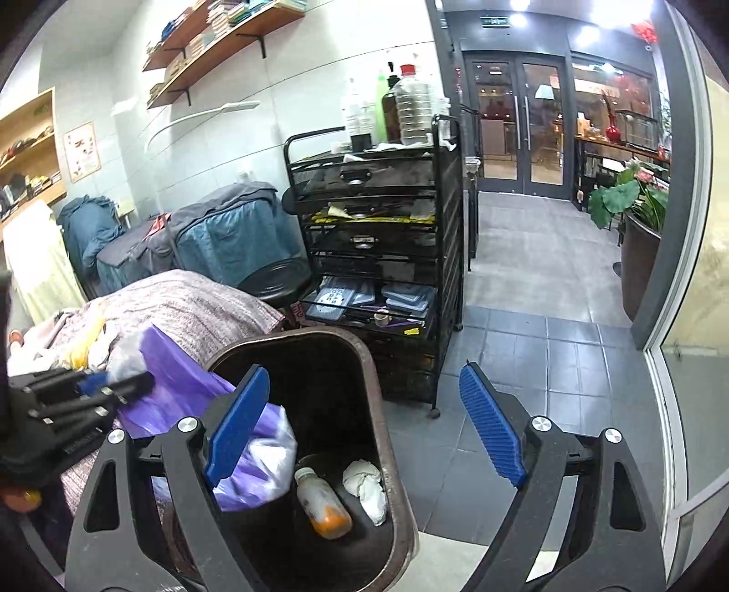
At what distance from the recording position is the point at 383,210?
565mm

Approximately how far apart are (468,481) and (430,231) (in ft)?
2.349

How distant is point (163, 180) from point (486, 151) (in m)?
3.817

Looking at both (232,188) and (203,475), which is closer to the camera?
(203,475)

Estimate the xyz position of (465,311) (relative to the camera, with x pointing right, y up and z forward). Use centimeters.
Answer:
(50.0, -8.3, 135.2)

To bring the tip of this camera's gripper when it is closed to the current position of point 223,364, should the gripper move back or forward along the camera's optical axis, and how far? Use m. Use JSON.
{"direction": "forward", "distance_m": 0.180}

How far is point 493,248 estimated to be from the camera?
2.055m

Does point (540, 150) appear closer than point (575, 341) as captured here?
No

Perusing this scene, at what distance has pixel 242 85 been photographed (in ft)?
3.199

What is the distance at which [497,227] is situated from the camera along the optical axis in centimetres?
240.5

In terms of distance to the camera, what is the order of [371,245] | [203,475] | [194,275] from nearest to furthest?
[203,475]
[194,275]
[371,245]

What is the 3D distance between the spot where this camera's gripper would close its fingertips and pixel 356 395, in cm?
25.3

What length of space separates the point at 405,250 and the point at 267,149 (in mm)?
964

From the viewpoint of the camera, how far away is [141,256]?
74.5 cm

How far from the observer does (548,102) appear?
244.6cm

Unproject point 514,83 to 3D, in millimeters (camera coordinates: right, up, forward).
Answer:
(1963, 2797, 2530)

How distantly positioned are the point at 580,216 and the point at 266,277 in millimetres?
3401

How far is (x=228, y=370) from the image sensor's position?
31.3 cm

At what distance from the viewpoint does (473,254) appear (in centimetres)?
197.9

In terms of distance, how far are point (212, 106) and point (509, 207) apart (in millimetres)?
3085

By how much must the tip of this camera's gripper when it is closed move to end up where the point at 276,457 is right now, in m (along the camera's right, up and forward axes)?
(-0.061, -0.073, 0.030)

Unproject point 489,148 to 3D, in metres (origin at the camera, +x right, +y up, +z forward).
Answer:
(1.705, 2.029, 3.239)

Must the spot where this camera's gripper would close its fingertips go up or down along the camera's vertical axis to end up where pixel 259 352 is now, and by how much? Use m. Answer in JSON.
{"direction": "down", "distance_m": 0.036}

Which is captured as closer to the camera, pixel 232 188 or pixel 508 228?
pixel 232 188

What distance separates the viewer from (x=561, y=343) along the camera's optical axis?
1034 millimetres

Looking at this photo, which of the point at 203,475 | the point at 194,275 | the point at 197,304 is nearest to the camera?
the point at 203,475

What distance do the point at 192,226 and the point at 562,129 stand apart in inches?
162.27
